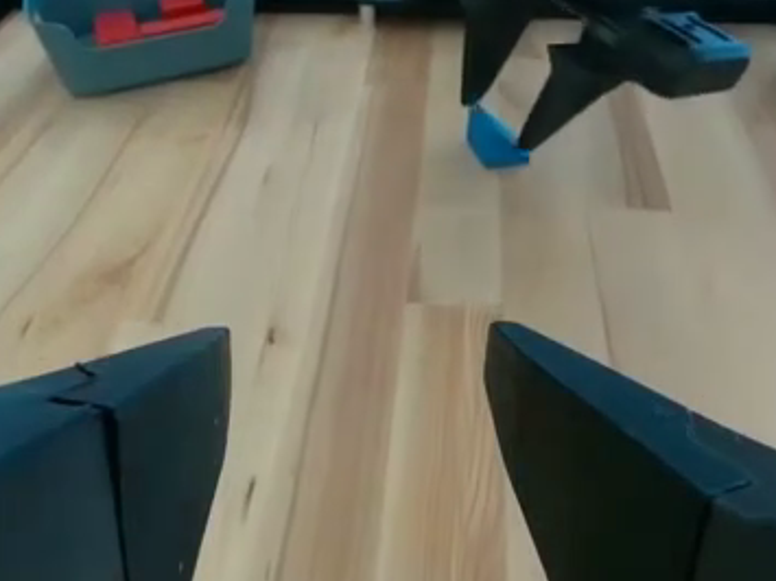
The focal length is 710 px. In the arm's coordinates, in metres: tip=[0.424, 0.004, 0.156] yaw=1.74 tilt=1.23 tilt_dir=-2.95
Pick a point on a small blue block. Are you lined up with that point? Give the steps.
Small blue block: at (490, 138)
Where the gripper would land, going straight down: below the picture
Error right in the picture ≈ 0.094 m
Error up in the picture ≈ 0.273 m
Picture right, in the arm's axes = (cos(yaw), sin(yaw)) = (cos(1.74), sin(1.74)) = (-0.168, 0.986)
Picture up, in the arm's axes = (-sin(yaw), cos(yaw)) = (-0.986, -0.168)
Move = error right × picture right + error up × picture up = 0.094 × (-0.168, 0.986) + 0.273 × (-0.986, -0.168) = (-0.285, 0.047) m
Goal = tip + move = (0.424, 0.004) + (-0.285, 0.047) = (0.139, 0.051) m
Length of the move = √((-0.285)² + 0.047²) = 0.289 m
Lined up (within 0.02 m)? 0.289 ≥ 0.02, so no
